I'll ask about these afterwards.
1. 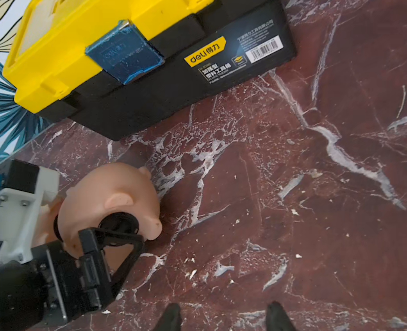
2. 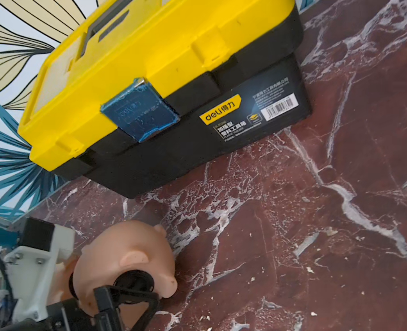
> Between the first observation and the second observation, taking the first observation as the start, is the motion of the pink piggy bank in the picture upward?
No
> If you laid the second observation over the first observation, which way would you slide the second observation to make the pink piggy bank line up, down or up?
Up
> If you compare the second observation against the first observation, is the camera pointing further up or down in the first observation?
Down
